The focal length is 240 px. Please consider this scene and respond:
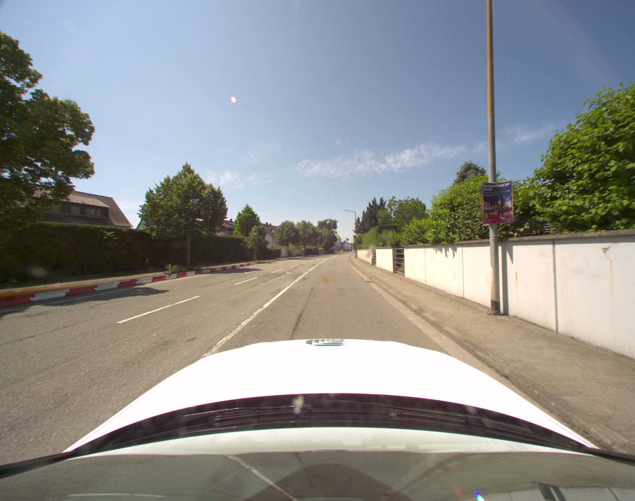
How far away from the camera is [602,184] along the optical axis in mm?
3144

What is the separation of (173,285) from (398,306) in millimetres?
10238

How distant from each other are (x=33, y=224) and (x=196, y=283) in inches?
292

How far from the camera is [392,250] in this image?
1437 centimetres

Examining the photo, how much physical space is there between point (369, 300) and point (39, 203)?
14993mm

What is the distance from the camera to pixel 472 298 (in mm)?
6182

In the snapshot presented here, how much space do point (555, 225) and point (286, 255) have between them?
52056 mm

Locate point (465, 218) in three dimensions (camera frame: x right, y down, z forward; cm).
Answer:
(398, -85, 659)

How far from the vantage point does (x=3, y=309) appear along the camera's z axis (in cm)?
693

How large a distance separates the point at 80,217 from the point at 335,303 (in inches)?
1715

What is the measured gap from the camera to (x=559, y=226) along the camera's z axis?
3.89 meters

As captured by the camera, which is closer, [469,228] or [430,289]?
[469,228]

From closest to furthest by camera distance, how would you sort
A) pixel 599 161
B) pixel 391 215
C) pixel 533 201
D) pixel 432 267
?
pixel 599 161, pixel 533 201, pixel 432 267, pixel 391 215

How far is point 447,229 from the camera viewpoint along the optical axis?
7.39 metres

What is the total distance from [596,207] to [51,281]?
76.3 ft

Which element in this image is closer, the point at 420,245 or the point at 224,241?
the point at 420,245

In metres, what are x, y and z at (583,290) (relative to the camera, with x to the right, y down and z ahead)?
(3.79, 0.60, 3.45)

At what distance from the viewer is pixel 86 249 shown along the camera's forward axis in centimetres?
1642

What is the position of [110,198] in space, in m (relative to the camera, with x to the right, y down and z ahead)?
(-35.75, -8.43, 40.18)

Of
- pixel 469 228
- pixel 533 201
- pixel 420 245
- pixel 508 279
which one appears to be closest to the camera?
pixel 533 201

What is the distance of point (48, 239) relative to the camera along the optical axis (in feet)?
47.7

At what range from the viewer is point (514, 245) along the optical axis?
15.5ft

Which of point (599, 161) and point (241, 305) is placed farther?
point (241, 305)
